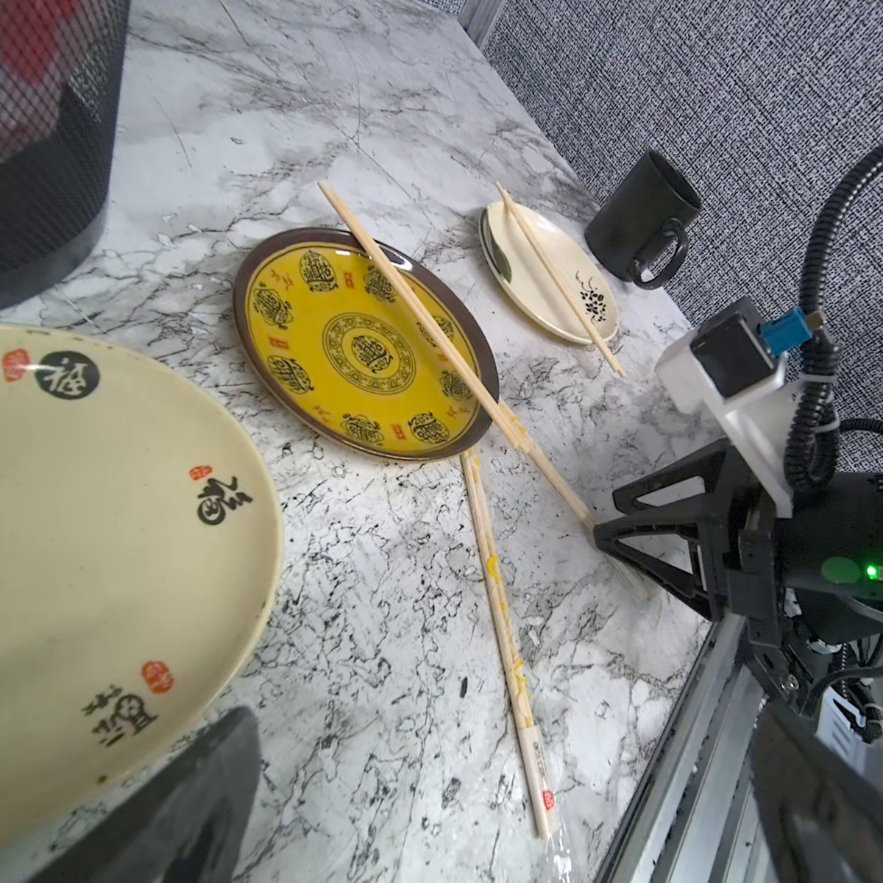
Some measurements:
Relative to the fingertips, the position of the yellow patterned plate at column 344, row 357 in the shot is higher.
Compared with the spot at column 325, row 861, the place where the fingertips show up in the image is higher.
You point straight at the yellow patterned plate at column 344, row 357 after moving 3 in to the left and 0 in up.
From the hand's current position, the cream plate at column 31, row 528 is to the left.
